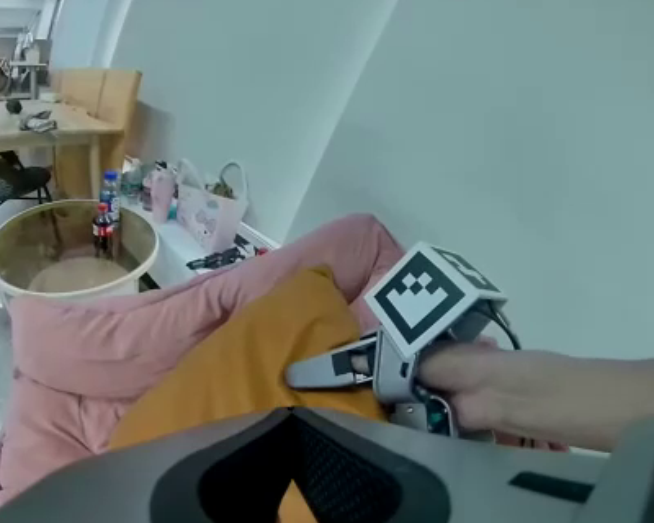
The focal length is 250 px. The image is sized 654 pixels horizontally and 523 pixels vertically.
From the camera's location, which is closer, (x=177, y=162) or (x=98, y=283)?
(x=98, y=283)

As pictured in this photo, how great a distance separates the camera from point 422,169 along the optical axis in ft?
2.09

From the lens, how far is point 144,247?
867 millimetres

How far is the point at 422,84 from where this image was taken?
0.58 m

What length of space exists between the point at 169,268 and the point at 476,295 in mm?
1070

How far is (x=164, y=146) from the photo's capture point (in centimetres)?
106.5

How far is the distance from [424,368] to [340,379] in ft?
0.23

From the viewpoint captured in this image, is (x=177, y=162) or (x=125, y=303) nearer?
(x=125, y=303)

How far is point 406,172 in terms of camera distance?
65.4cm

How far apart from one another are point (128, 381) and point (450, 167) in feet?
2.78

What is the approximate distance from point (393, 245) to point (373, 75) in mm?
511

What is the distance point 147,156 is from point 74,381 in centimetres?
130.5

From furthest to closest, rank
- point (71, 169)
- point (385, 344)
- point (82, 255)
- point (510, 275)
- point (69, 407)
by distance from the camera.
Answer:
1. point (71, 169)
2. point (82, 255)
3. point (510, 275)
4. point (69, 407)
5. point (385, 344)

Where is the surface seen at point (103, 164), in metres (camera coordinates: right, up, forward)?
(-1.043, 0.514, 0.877)

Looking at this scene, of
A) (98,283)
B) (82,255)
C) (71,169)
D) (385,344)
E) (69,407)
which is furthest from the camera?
(71,169)

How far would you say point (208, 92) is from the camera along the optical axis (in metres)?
0.90

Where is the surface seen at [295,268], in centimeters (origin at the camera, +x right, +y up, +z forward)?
(-5.3, -1.2, 41.4)

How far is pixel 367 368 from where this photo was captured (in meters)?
0.19

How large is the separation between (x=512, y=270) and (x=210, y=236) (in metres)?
1.01

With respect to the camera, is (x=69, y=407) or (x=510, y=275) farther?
(x=510, y=275)

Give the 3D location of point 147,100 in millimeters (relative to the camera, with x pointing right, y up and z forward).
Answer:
(-921, 919, 1022)

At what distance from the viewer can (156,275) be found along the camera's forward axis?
97.9 cm

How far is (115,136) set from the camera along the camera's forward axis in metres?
0.84
